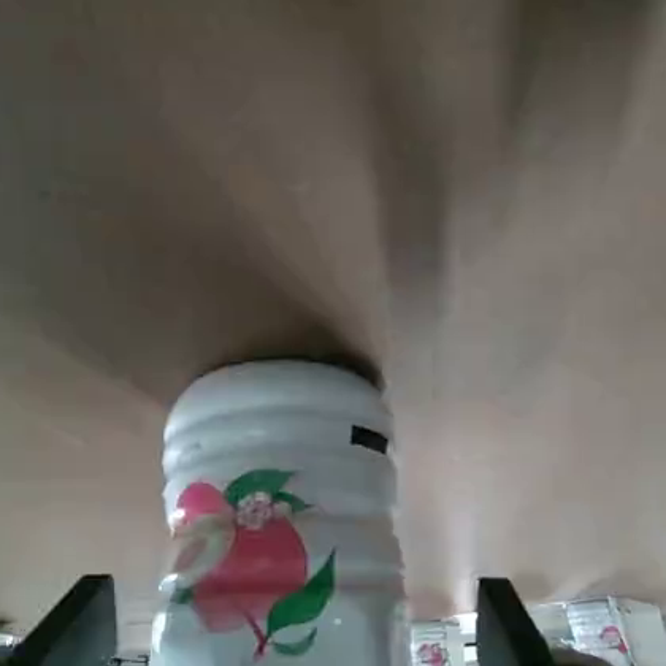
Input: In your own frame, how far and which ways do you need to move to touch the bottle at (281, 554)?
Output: 0.3 cm left, 1.7 cm up, 2.0 cm back.
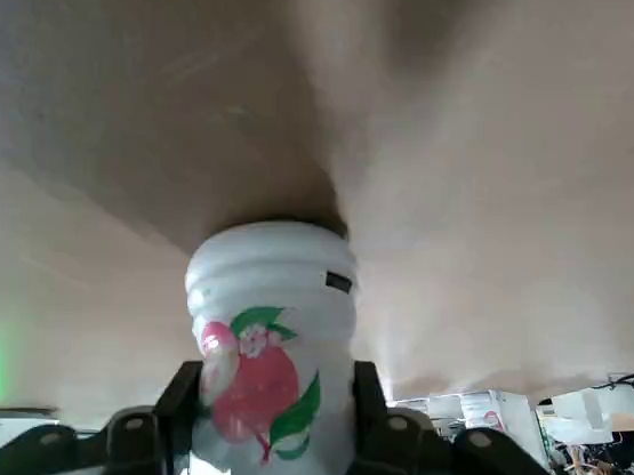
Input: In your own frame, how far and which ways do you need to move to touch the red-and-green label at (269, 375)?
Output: 0.1 cm left, 1.7 cm up, 3.3 cm back.
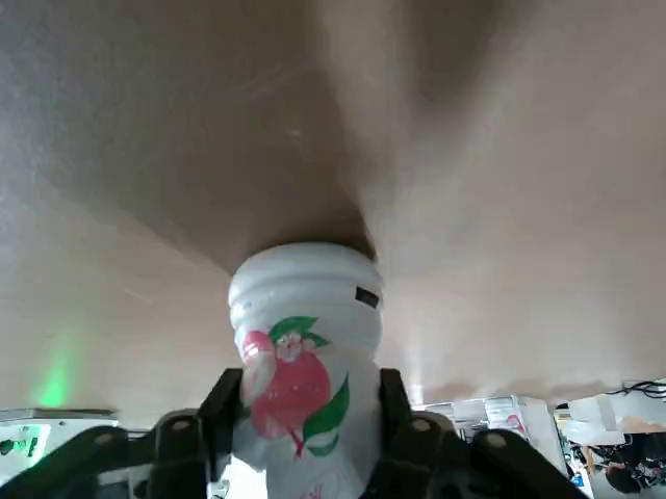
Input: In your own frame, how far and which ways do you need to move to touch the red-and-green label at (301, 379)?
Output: 0.1 cm left, 1.7 cm up, 3.2 cm back.
